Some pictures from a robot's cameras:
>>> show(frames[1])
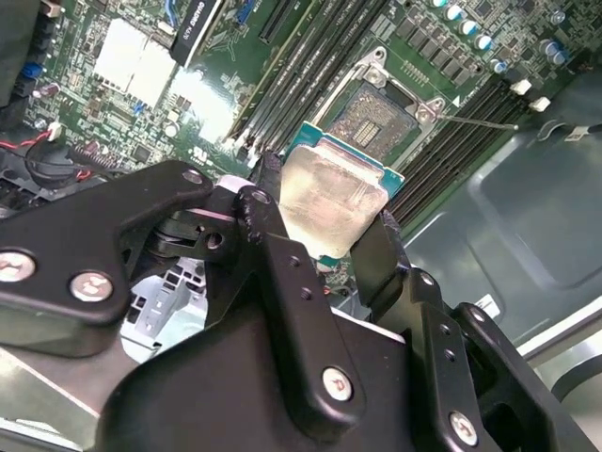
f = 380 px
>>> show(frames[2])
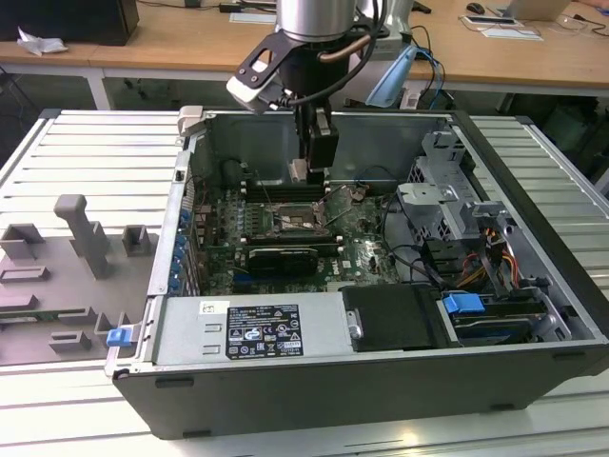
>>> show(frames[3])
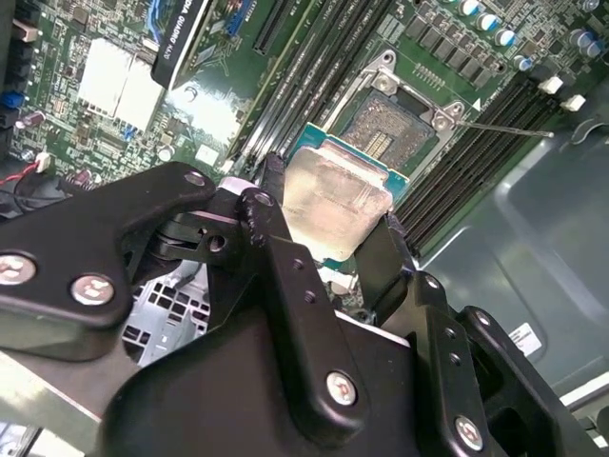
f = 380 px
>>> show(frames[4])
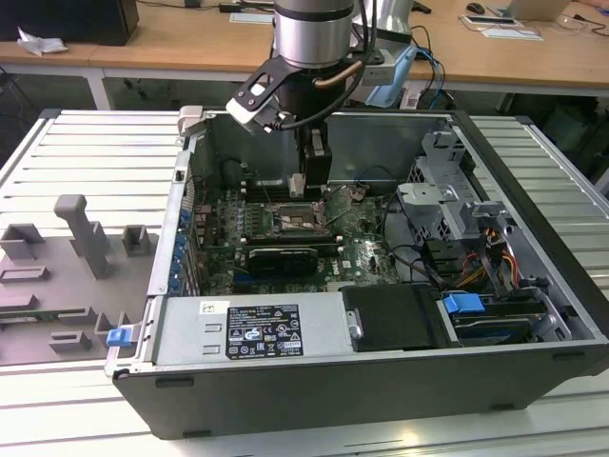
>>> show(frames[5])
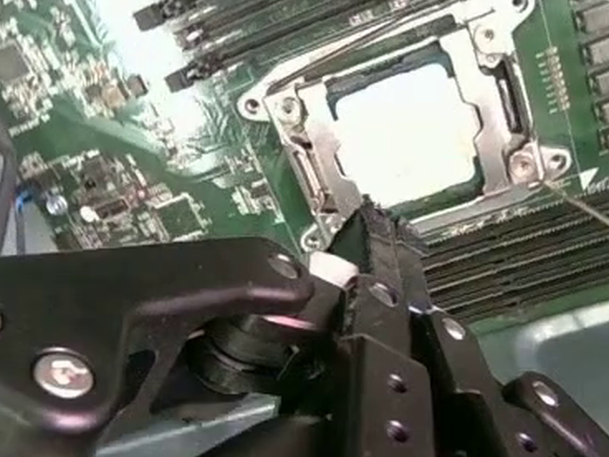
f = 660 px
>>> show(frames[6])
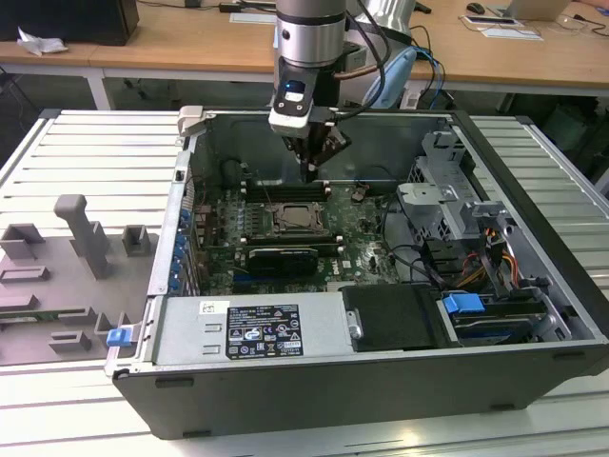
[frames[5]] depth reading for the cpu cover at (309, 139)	23.1 cm.
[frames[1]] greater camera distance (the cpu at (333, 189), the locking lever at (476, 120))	The locking lever.
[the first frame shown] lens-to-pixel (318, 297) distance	7.9 cm.
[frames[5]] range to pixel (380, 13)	21.7 cm.
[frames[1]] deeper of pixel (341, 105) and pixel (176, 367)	Pixel (341, 105).
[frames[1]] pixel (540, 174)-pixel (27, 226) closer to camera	Pixel (27, 226).
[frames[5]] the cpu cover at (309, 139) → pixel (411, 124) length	3.5 cm.
